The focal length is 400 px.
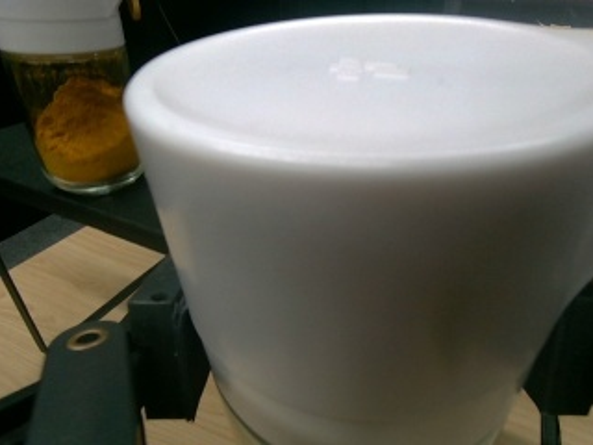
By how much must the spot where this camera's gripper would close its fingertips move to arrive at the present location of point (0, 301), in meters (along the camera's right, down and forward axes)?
(-0.313, 0.073, 0.307)

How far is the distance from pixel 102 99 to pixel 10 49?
0.039 meters

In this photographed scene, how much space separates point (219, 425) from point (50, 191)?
21.0cm

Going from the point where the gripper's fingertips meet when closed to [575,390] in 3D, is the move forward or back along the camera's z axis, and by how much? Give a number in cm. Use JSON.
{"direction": "back", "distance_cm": 4.2}

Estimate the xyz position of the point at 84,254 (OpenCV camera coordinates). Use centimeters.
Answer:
(-24.7, 3.8, 48.0)

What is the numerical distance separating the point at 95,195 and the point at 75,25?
0.271 ft

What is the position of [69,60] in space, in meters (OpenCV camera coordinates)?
(-0.099, -0.071, 0.180)

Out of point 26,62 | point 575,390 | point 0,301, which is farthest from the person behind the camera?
point 0,301

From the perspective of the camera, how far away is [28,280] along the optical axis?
1.450 feet

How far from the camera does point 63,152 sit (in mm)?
202

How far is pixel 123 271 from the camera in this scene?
458 millimetres

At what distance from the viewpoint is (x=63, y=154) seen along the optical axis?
20.3cm

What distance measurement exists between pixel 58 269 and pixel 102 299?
80 millimetres

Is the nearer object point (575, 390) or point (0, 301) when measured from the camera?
point (575, 390)

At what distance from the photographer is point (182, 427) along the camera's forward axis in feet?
1.027

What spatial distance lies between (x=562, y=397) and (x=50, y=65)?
214 millimetres

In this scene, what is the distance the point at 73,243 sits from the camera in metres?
0.497

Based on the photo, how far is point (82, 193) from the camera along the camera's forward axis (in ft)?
0.712

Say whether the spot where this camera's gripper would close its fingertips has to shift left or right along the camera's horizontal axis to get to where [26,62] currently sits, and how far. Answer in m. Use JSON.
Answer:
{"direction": "left", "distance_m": 0.130}

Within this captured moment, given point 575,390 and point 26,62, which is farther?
point 26,62

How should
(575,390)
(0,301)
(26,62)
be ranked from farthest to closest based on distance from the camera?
1. (0,301)
2. (26,62)
3. (575,390)

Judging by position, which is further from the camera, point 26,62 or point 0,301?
point 0,301

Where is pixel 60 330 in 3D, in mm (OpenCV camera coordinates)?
(-222, 102, 387)

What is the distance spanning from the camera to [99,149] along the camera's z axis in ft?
0.677

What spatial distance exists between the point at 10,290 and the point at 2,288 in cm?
14.8

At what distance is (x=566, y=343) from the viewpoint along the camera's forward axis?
67 mm
